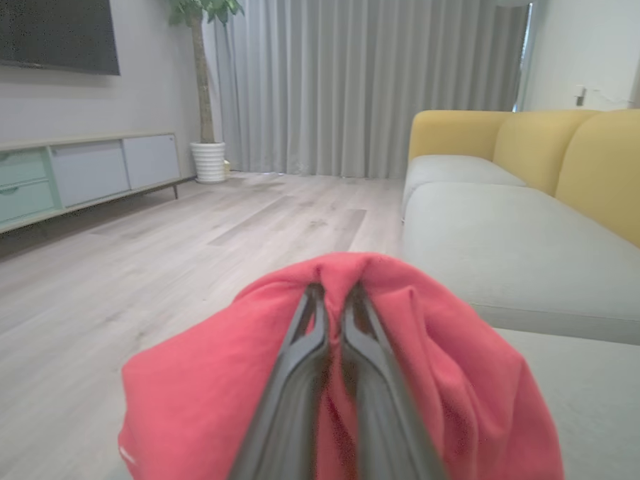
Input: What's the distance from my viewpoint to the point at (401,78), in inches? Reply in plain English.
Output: The z-distance from the camera to the point at (401,78) is 138.8 in.
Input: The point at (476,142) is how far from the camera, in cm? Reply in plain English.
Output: The point at (476,142) sits 265.1 cm from the camera.
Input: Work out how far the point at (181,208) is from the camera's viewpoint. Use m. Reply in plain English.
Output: From the viewpoint of this photo, the point at (181,208) is 2.539 m away.
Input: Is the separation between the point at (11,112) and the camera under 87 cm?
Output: No.
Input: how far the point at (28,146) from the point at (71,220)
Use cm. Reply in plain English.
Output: The distance of the point at (28,146) from the point at (71,220) is about 72.1 cm.
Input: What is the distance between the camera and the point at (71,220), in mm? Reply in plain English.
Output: The z-distance from the camera to the point at (71,220) is 2250 mm.
